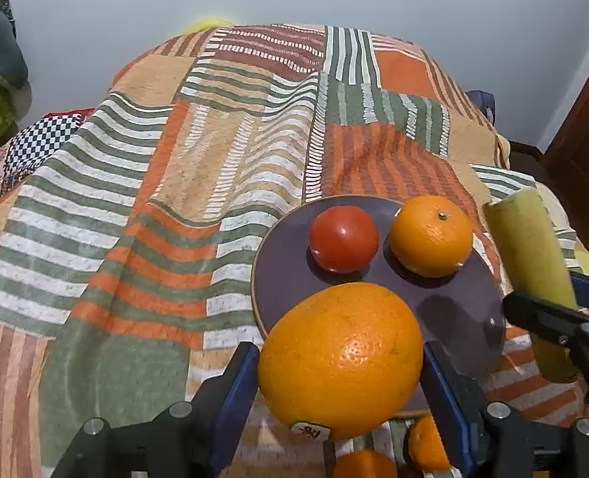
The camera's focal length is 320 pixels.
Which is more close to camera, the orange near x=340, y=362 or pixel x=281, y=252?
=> the orange near x=340, y=362
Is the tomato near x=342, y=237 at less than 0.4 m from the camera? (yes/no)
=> yes
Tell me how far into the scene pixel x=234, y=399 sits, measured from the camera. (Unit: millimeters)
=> 82 mm
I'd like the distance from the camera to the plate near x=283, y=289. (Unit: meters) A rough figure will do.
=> 0.21 m
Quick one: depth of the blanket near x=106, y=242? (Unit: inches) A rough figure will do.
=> 9 in
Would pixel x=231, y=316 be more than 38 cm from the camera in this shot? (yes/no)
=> no
